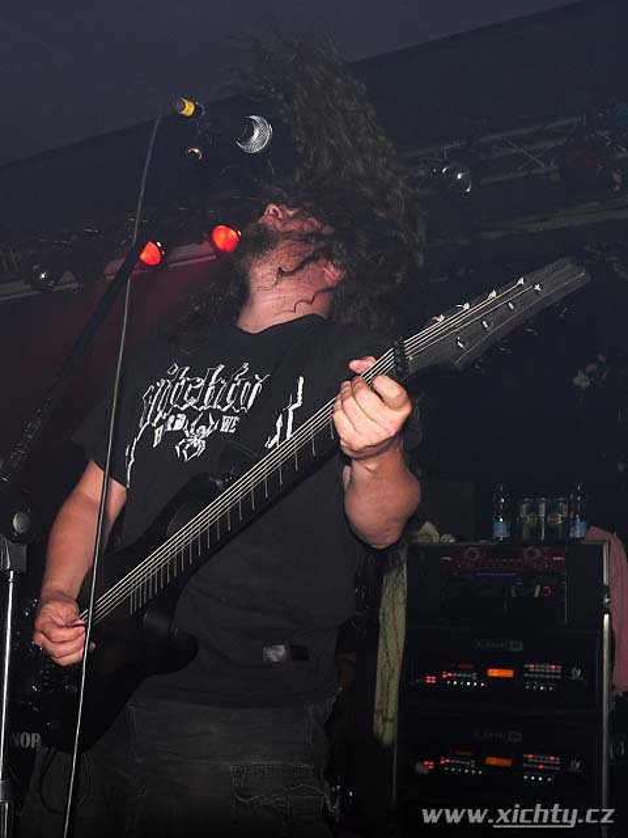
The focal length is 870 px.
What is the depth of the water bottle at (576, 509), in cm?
328.0
